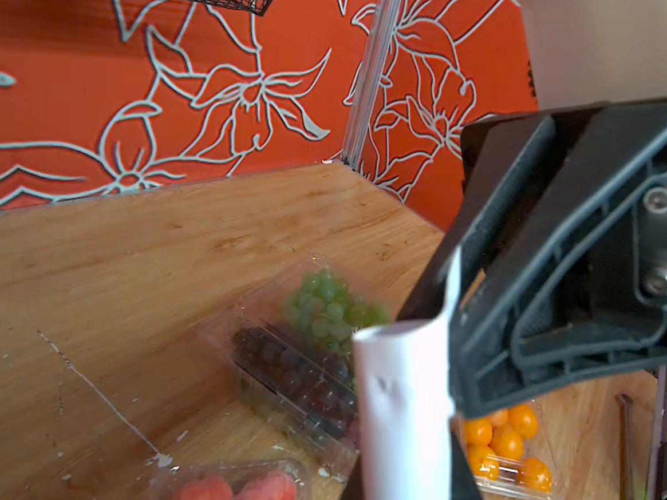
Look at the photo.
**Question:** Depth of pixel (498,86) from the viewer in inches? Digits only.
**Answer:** 26.4

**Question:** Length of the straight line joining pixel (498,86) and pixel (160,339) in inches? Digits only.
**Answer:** 25.7

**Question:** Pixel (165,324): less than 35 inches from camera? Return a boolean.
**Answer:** True

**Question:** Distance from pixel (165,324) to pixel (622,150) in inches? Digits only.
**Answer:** 17.1

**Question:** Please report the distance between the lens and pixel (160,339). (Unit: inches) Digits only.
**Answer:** 16.6

